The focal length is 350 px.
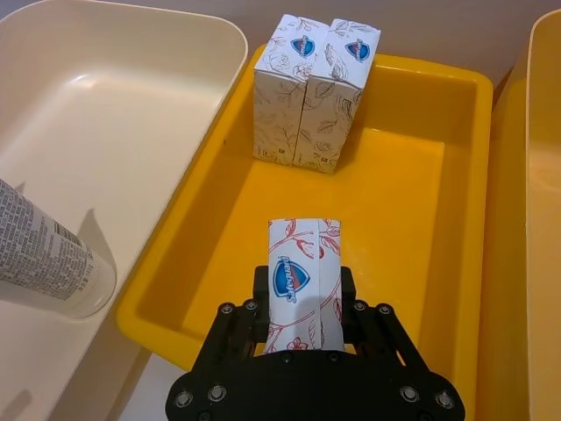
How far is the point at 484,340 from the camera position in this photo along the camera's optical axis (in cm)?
16.0

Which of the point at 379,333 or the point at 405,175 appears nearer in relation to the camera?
the point at 379,333

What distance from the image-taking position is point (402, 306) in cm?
24.0

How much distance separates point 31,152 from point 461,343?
39.3cm

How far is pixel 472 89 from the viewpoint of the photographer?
0.250 metres

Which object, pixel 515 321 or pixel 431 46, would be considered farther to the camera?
pixel 431 46

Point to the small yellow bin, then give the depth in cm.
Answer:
(422, 218), 27.1 cm

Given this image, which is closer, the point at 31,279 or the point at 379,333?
the point at 379,333

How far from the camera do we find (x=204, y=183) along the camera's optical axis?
223mm

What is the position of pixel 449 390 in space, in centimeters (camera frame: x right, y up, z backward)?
(5.2, -5.7, -10.7)

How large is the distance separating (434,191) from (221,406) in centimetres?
24.0

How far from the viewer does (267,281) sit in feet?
0.510

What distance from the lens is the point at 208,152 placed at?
229 millimetres

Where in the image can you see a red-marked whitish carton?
(305,285)

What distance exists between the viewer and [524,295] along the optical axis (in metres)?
0.129

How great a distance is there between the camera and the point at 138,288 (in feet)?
0.607

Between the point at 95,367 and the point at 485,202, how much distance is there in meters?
0.234

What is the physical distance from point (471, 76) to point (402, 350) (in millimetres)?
215

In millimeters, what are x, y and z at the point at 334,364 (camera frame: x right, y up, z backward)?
(18, -53, -118)
